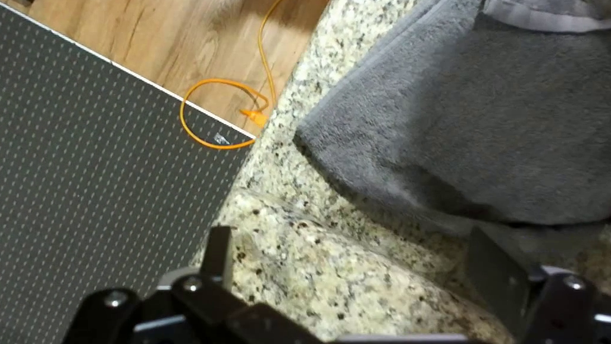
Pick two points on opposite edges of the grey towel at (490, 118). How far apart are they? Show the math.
True size ≈ 20.8 cm
Opposite edges: (457, 234), (517, 28)
Size in pixels = √((517 - 457)² + (234 - 28)²) = 215 px
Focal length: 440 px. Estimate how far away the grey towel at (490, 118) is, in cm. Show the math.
Depth = focal length · true size / size in pixels = 440 · 20.8 / 215 = 42.6 cm
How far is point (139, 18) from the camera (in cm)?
124.9
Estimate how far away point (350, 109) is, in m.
0.45
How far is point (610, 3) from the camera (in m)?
0.44
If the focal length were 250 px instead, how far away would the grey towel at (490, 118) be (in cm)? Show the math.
Depth = focal length · true size / size in pixels = 250 · 20.8 / 215 = 24.2 cm
